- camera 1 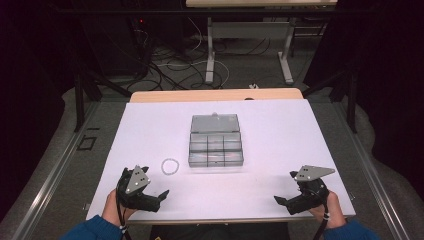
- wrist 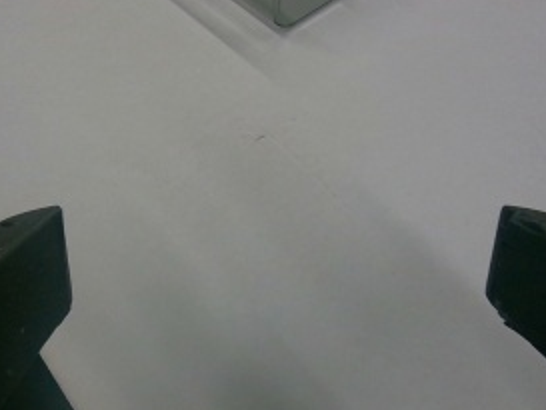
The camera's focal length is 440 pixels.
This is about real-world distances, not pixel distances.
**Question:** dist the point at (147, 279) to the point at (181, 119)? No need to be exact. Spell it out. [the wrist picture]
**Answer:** eight centimetres

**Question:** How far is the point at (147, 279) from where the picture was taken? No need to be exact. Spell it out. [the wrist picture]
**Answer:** sixteen centimetres

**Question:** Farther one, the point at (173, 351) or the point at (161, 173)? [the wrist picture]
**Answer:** the point at (161, 173)

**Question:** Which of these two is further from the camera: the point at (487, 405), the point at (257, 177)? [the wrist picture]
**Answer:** the point at (257, 177)

